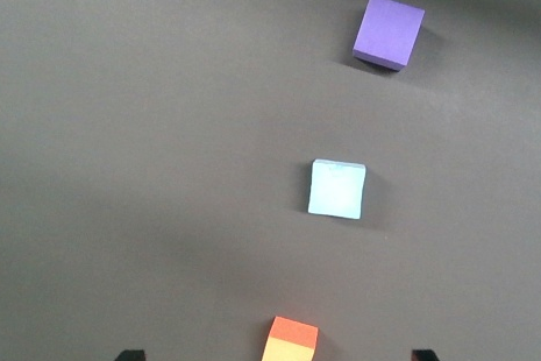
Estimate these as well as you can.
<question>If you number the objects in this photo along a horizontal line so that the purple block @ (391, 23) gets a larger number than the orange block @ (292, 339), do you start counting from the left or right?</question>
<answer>Left.</answer>
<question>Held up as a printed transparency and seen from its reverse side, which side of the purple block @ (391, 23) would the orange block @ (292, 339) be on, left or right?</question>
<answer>Right.</answer>
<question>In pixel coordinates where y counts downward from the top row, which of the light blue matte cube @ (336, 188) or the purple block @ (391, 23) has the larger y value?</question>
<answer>The light blue matte cube.</answer>
